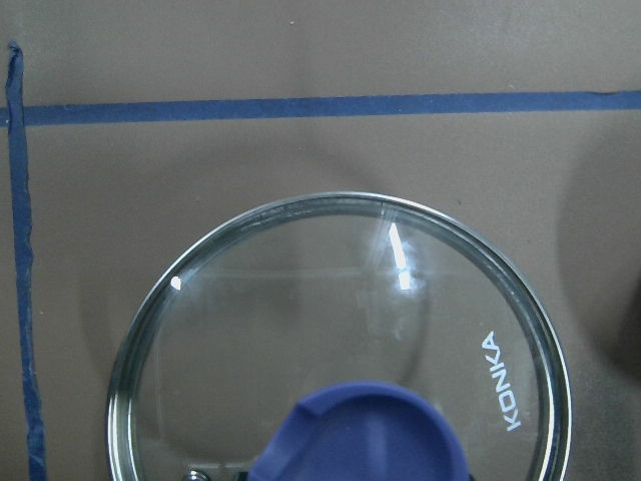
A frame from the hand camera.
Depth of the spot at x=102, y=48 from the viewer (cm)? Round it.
Roughly 24 cm from the viewpoint.
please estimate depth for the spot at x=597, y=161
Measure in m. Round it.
Estimated at 0.25 m.
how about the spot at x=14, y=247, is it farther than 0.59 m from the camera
nope
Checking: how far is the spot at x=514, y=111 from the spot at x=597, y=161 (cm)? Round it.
It's about 5 cm.
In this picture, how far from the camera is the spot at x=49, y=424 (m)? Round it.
Maybe 0.25 m.
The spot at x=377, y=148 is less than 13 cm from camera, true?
nope
